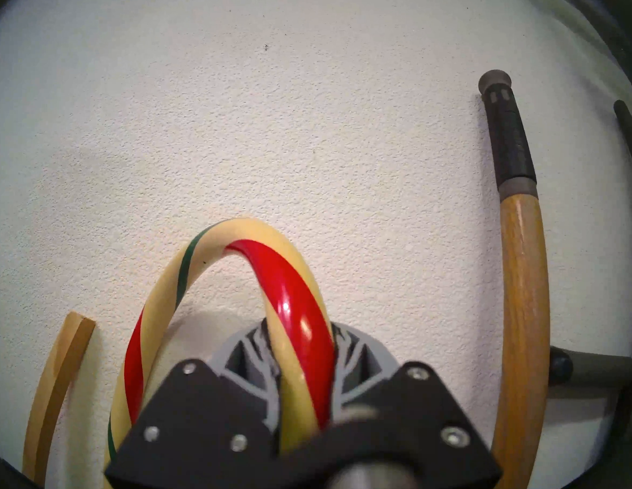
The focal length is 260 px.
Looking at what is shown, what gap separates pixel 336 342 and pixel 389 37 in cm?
39.7

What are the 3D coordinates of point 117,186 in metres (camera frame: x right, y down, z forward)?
(-0.204, -0.061, 0.242)

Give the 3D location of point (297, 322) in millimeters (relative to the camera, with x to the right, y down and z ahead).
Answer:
(-7, 29, 97)

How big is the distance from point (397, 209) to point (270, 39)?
0.278 m

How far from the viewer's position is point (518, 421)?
141 mm

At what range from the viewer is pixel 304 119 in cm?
27.3

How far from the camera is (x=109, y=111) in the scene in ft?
0.886

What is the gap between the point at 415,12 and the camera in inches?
13.56

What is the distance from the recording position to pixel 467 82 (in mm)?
303

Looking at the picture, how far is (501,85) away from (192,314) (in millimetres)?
392

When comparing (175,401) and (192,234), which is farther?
(192,234)

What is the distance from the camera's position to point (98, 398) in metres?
0.183

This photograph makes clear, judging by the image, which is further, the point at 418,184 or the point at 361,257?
the point at 418,184

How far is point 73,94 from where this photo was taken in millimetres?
279

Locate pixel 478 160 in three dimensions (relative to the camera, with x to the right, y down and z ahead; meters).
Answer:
(0.175, -0.090, 0.268)

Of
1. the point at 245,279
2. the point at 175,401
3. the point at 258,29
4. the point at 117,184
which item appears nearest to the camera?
the point at 175,401

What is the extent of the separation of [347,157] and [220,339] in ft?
0.679

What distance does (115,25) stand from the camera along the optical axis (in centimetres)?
32.4

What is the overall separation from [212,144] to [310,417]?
0.262 metres

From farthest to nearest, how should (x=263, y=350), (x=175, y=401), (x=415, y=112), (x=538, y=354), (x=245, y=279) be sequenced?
(x=415, y=112), (x=245, y=279), (x=538, y=354), (x=263, y=350), (x=175, y=401)

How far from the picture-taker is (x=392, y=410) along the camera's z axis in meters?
0.064

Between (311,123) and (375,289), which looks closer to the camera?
(375,289)

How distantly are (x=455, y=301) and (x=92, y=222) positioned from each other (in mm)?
355
